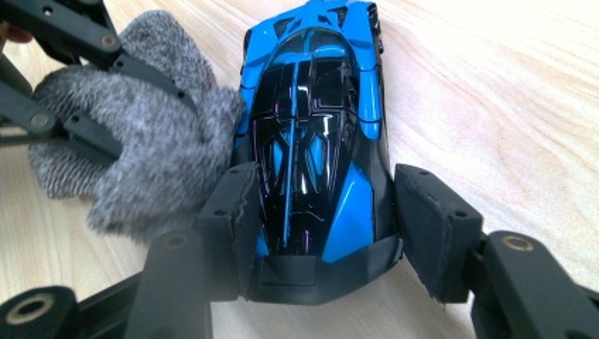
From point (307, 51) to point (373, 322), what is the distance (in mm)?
110

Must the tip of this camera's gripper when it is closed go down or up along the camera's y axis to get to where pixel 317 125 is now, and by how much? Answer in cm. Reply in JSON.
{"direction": "up", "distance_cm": 2.3}

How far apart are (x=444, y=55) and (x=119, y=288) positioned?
6.23 inches

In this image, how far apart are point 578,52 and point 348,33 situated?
9.8cm

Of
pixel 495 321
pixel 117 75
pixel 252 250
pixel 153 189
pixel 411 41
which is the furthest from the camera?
pixel 411 41

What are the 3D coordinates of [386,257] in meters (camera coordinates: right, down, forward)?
(0.024, 0.025, 0.086)

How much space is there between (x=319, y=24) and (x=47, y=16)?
113 millimetres

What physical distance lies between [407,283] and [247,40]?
0.134 m

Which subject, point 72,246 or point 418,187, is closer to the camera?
point 418,187

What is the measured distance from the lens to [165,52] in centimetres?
15.2

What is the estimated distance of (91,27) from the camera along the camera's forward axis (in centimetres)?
13.0

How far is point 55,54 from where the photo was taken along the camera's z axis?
0.152m

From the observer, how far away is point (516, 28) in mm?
143

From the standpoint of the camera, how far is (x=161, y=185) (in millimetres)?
109

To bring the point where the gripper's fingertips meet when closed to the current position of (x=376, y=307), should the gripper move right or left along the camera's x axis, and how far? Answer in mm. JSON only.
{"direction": "right", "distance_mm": 19}

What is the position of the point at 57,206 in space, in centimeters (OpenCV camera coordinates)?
(-14.1, 2.2, 17.8)

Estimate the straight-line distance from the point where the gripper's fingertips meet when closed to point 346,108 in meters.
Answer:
0.031

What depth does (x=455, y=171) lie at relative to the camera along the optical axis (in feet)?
0.403

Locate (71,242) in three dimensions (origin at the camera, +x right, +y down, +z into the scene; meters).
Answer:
(-0.123, 0.039, 0.164)

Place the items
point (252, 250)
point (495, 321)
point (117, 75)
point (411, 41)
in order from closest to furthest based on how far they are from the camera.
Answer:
1. point (495, 321)
2. point (252, 250)
3. point (117, 75)
4. point (411, 41)

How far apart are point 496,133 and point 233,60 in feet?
0.479

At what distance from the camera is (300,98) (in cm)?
11.8

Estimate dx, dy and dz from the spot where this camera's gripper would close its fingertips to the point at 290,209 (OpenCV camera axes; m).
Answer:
(-0.012, 0.007, -0.010)

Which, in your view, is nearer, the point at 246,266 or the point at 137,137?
the point at 246,266

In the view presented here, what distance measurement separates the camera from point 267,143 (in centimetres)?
11.7

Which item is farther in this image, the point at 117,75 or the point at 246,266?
the point at 117,75

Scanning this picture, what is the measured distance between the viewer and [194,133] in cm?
12.0
